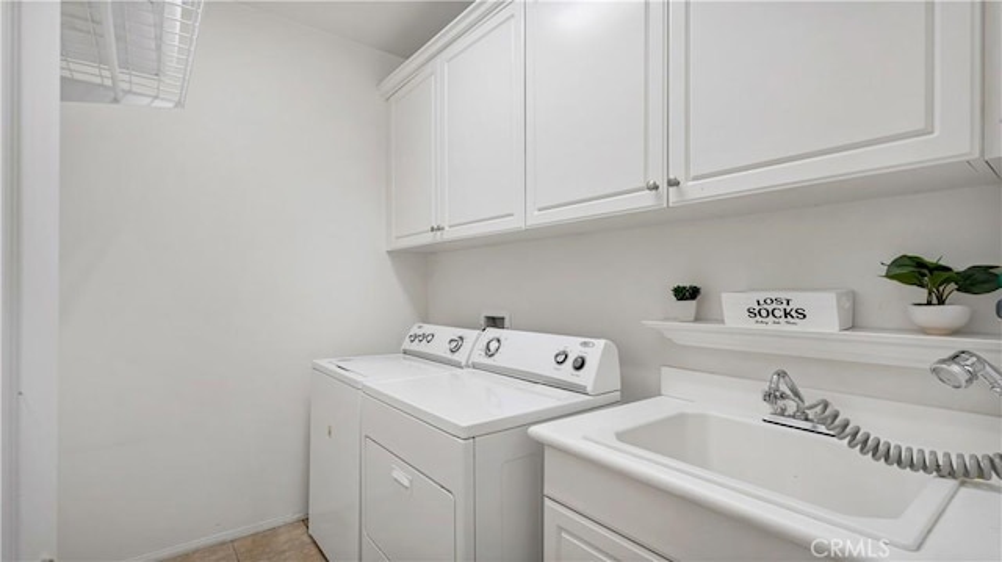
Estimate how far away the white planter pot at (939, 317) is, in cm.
95.3
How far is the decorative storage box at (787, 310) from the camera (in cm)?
114.4
